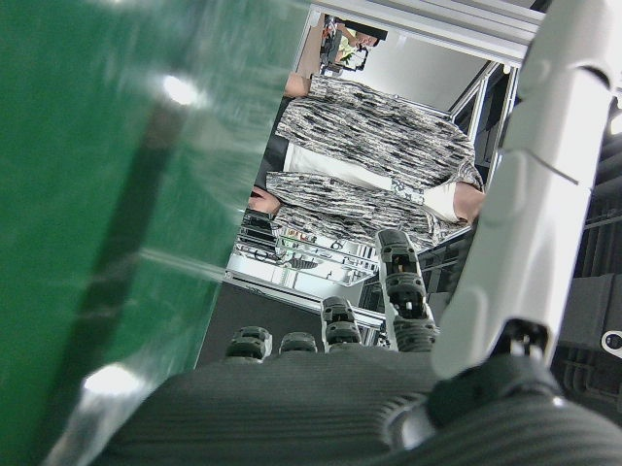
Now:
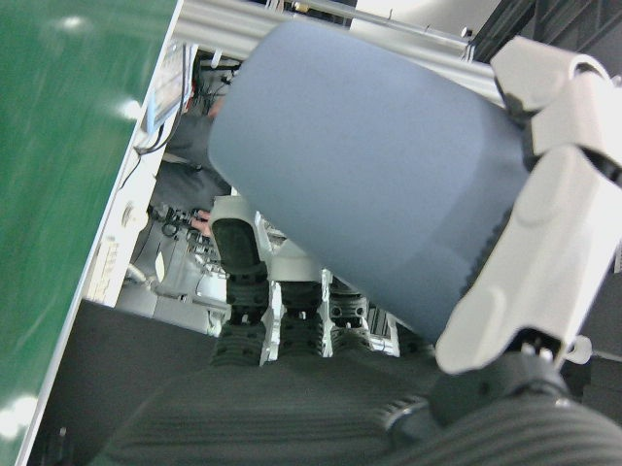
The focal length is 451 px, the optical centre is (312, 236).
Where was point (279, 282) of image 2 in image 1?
hidden
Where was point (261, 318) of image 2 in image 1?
hidden
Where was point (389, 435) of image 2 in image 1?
on the gripper
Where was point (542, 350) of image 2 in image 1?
on the gripper
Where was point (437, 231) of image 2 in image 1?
out of view
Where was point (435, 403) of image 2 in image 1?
on the gripper
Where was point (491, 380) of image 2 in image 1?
on the gripper
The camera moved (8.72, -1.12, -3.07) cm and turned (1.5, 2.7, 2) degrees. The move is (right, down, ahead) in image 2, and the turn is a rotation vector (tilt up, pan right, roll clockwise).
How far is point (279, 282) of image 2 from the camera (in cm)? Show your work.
In image 1: hidden, so can't triangulate
Depth ≈ 19.2 cm
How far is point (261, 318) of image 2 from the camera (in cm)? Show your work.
In image 1: hidden, so can't triangulate
Depth ≈ 18.3 cm
